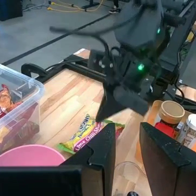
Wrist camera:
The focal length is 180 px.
Along the approach axis, how far is the bowl at (28, 158) ahead of the jaws? No need to be exact.
About 0.19 m.
Should the end effector go left or right so it's aligned with the bowl at (28, 158)?
Left.
If the gripper were to line up with the packet at (88, 133), would it shift left or right?
Left.
At what distance from the camera does the packet at (88, 133) appear? No need to be exact.
About 0.45 m.
